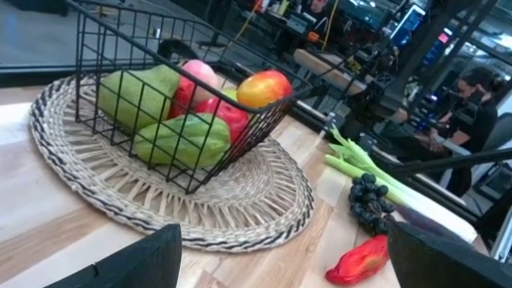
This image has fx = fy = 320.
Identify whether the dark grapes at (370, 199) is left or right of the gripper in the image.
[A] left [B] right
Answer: [B] right
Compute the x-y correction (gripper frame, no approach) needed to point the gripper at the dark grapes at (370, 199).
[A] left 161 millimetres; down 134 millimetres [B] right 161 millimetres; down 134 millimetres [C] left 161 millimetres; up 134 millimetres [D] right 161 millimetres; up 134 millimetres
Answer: [B] right 161 millimetres; down 134 millimetres
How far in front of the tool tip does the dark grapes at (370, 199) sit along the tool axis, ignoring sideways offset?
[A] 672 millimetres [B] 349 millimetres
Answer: [B] 349 millimetres
